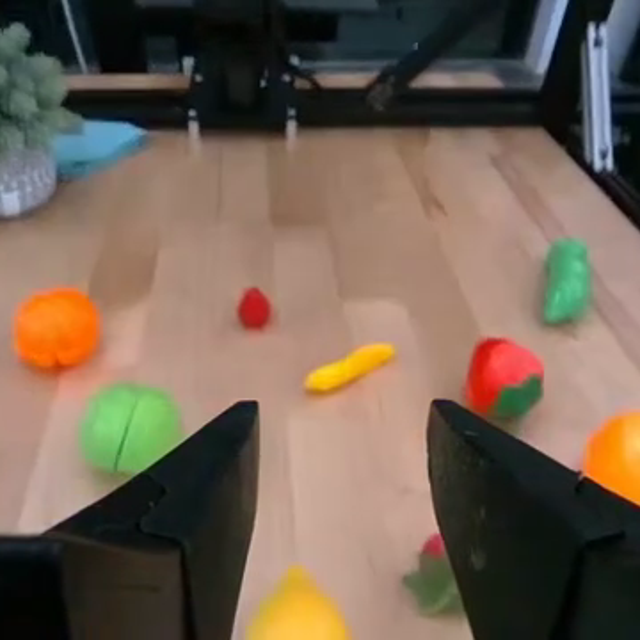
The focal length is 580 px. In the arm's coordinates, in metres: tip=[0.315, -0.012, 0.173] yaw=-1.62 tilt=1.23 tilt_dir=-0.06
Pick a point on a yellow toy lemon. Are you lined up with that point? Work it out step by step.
Yellow toy lemon: at (297, 614)
Spot straight below the gripper: below the image
Gap right in the image ≈ -0.006 m
Gap up in the image ≈ 0.026 m
Image right, in the arm's axes = (cos(yaw), sin(yaw)) = (cos(-1.62), sin(-1.62)) = (-0.049, -0.999)
Image up, in the arm's axes = (-sin(yaw), cos(yaw)) = (0.999, -0.049)
Move = gap right × image right + gap up × image up = -0.006 × (-0.049, -0.999) + 0.026 × (0.999, -0.049) = (0.026, 0.005) m
Target = tip + move = (0.315, -0.012) + (0.026, 0.005) = (0.341, -0.007) m
Distance to move = √(0.026² + 0.005²) = 0.026 m
Lined up (within 0.02 m)? 0.026 ≥ 0.02, so no
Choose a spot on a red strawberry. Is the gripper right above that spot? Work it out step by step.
Red strawberry: at (255, 310)
Spot straight below the gripper: below the image
Gap right in the image ≈ -0.034 m
Gap up in the image ≈ 0.236 m
Image right, in the arm's axes = (cos(yaw), sin(yaw)) = (cos(-1.62), sin(-1.62)) = (-0.049, -0.999)
Image up, in the arm's axes = (-sin(yaw), cos(yaw)) = (0.999, -0.049)
Move = gap right × image right + gap up × image up = -0.034 × (-0.049, -0.999) + 0.236 × (0.999, -0.049) = (0.237, 0.022) m
Target = tip + move = (0.315, -0.012) + (0.237, 0.022) = (0.552, 0.010) m
Distance to move = √(0.237² + 0.022²) = 0.238 m
Lined up (within 0.02 m)? 0.238 ≥ 0.02, so no
